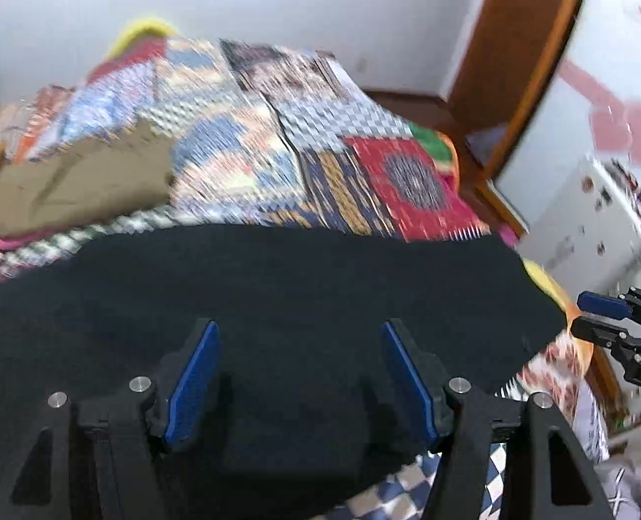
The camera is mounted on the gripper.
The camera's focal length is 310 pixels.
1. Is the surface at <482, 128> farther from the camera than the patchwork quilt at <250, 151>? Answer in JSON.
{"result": true}
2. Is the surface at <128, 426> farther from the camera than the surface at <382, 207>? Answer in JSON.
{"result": false}
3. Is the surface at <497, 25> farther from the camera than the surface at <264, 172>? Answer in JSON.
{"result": true}
